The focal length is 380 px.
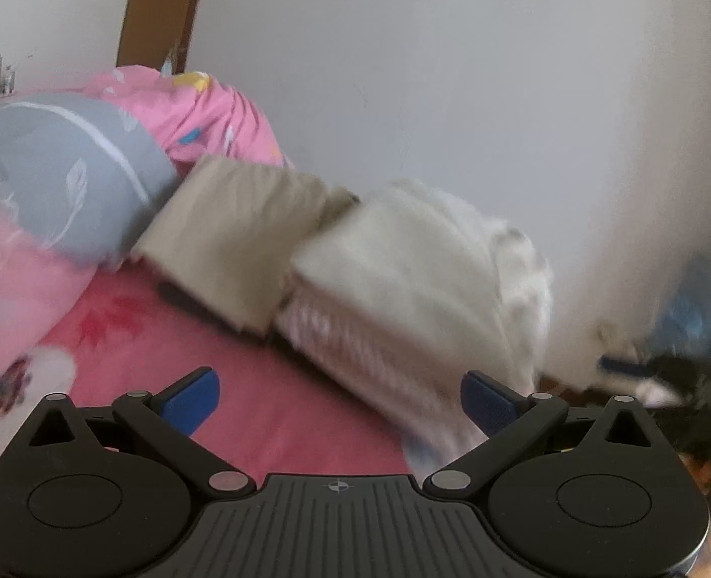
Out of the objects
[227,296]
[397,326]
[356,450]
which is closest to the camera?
[397,326]

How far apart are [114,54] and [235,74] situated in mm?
1287

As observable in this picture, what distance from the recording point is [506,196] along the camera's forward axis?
1171 millimetres

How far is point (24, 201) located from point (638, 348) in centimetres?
162.1

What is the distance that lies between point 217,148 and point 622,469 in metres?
0.681

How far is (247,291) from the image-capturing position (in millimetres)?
433

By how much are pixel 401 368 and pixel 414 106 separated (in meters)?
1.134

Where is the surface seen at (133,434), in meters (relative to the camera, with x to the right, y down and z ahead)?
(-0.053, 0.035, 0.074)

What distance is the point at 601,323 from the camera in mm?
1146

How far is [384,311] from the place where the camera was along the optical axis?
320 millimetres

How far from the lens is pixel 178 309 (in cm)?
47.5

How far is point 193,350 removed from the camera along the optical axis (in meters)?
0.433

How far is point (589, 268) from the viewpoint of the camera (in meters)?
1.113

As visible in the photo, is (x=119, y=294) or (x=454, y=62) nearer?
(x=119, y=294)

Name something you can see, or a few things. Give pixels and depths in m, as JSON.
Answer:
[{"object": "cream garment", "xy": [388, 264], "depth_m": 0.359}, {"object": "white wall", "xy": [488, 104], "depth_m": 1.079}, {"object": "pink bedsheet", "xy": [248, 405], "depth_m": 0.383}]

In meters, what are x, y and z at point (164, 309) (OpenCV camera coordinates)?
(-0.266, 0.029, 0.480)

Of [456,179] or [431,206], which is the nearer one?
[431,206]

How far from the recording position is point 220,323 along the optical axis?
462mm
